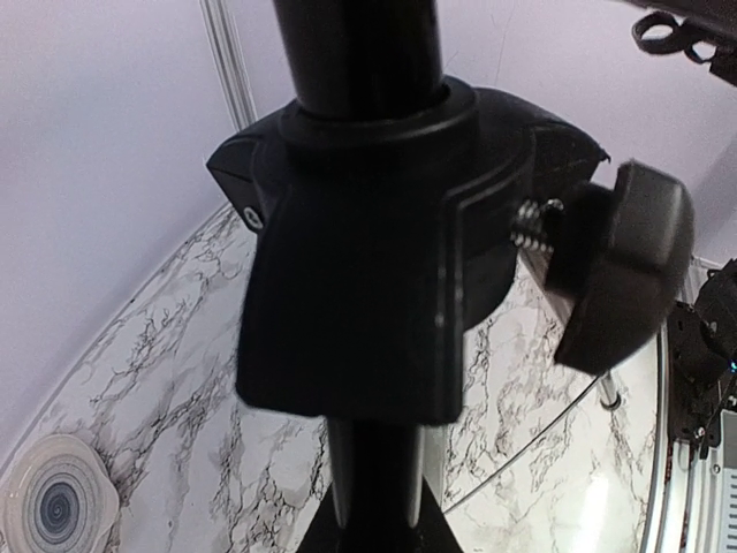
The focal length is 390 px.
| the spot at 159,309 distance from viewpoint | 50 centimeters |
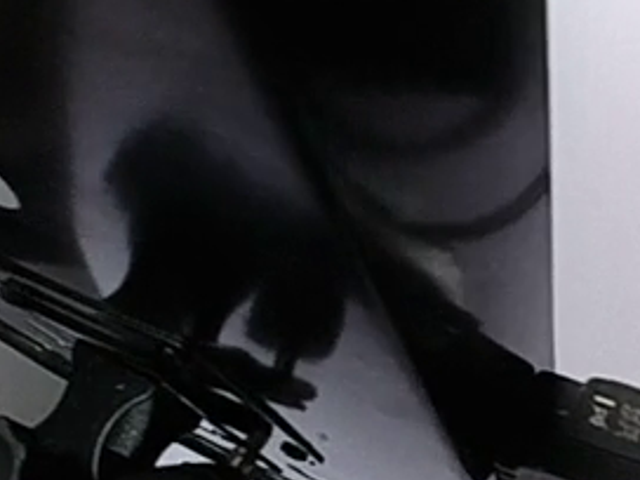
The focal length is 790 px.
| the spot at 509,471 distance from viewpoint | 14 centimeters |
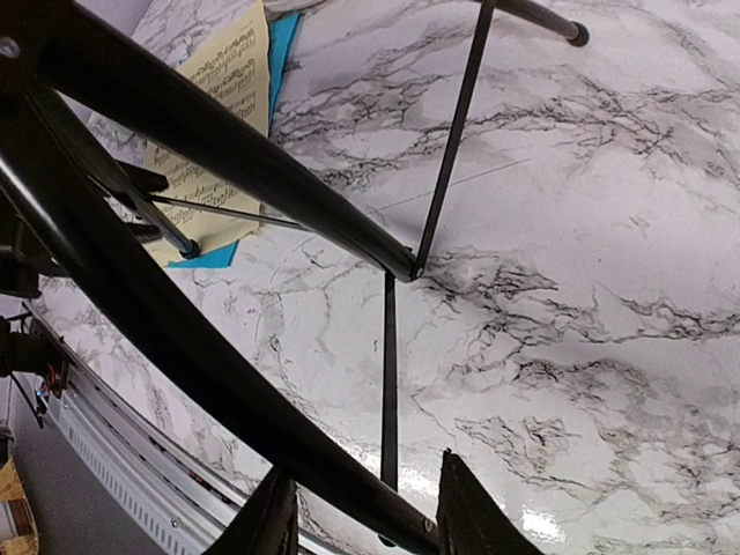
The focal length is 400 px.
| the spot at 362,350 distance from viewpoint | 26 centimeters |
